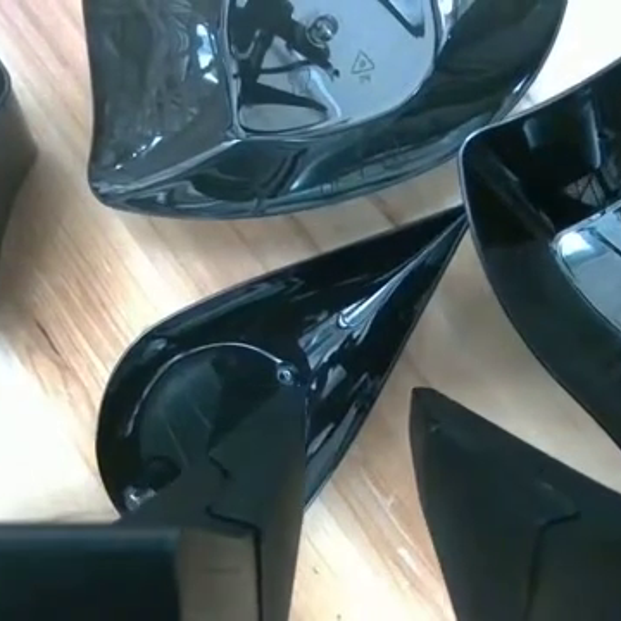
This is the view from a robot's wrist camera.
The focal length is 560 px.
To get the tool pointing straight at the thin black leaf-shaped plate located at (307, 328), which way do I go and by how much (centimeters)? -> left 1.0 / up 1.6
How far away from the viewer does the thin black leaf-shaped plate located at (307, 328) sit (centimeters)? -> 10.6
